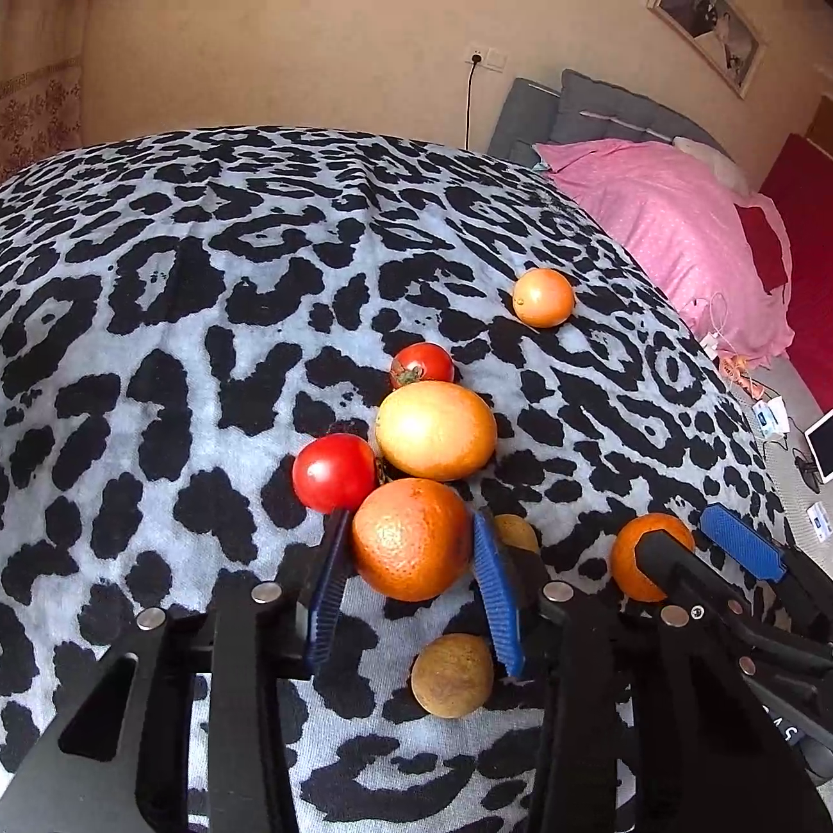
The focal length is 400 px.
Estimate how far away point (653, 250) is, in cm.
89.5
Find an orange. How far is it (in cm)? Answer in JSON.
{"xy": [411, 527], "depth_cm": 10.5}
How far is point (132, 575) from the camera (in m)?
0.102
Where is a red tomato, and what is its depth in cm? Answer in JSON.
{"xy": [333, 473], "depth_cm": 12.0}
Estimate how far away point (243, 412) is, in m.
0.148
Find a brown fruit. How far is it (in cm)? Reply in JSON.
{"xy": [453, 675], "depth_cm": 9.7}
